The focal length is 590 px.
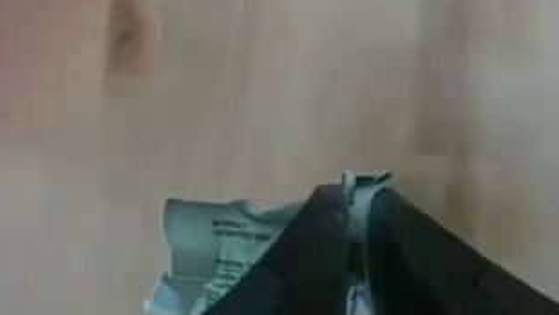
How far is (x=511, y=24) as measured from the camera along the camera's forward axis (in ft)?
0.356

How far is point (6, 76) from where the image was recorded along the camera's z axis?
0.126 m

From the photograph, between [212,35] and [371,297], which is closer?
[371,297]

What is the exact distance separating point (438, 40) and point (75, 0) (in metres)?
0.076

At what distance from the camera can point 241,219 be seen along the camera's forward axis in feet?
0.384

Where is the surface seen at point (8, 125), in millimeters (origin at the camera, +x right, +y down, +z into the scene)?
(-58, -7, 127)

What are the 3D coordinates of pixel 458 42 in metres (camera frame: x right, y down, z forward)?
(0.035, -0.022, 0.110)

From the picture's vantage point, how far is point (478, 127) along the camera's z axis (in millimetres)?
111

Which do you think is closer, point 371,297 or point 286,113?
point 371,297

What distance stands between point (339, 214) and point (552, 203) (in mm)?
46

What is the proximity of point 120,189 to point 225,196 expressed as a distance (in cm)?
2.2

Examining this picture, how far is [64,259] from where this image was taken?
0.414 feet

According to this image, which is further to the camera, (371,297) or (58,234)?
(58,234)

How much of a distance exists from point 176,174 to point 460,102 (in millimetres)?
58

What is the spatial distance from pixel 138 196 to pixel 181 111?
20 millimetres

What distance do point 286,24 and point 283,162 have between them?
1.08 inches

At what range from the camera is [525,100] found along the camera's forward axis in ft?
0.358

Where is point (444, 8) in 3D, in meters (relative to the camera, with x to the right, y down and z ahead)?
(0.032, -0.029, 0.110)

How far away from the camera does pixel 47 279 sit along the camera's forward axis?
0.417 feet

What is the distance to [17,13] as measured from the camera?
12.5 centimetres

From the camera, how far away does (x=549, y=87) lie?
0.108m
